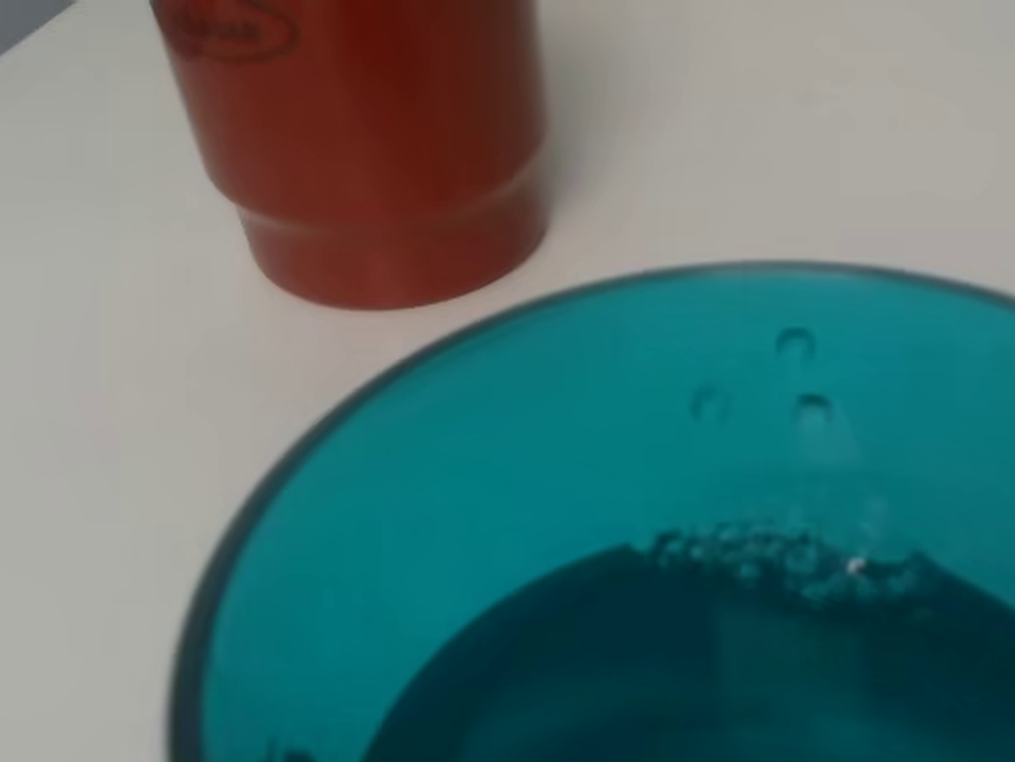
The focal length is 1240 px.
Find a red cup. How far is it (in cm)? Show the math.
Pixel: (368, 131)
Edges: (203, 154), (540, 154)
Size in the image = 540 - 203 = 337 px
Real size ≈ 7.9 cm
Depth = focal length · real size / size in the image = 1240 · 7.9 / 337 = 29.1 cm
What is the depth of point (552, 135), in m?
0.37
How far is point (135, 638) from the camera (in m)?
0.23
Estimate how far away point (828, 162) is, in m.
0.35
